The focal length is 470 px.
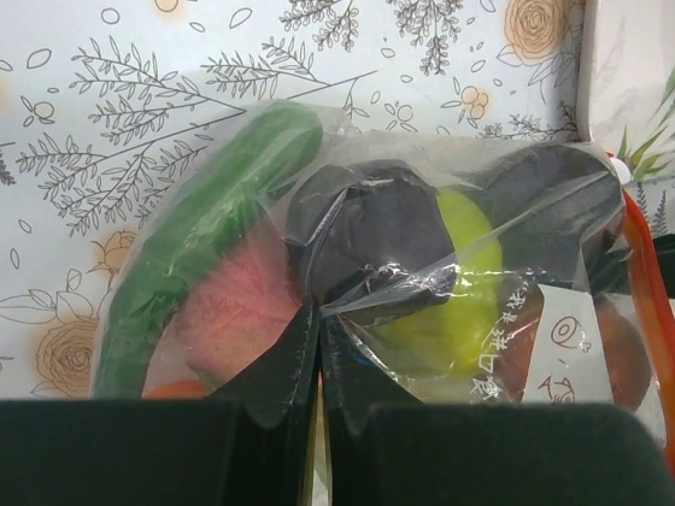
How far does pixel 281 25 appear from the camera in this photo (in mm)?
204

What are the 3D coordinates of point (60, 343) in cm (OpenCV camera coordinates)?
(-12.9, 4.2, 21.3)

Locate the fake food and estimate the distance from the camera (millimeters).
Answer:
(238, 312), 166 millimeters

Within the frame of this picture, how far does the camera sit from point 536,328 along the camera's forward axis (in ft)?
0.512

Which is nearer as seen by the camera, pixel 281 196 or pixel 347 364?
pixel 347 364

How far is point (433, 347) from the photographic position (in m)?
0.150

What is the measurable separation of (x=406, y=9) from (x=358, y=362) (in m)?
0.183

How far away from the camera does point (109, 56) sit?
0.610 ft

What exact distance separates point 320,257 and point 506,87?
160mm

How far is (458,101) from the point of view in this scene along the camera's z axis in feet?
0.797

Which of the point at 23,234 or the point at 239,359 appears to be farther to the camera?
the point at 23,234

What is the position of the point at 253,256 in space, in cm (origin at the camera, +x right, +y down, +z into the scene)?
(-3.0, 0.1, 17.0)

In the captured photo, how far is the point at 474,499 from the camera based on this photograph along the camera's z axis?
0.030m

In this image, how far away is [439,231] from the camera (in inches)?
6.13

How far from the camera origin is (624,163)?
0.286m

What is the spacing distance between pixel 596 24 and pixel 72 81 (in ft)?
0.818

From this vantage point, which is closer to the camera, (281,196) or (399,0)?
(281,196)

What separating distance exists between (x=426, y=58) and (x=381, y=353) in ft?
0.500
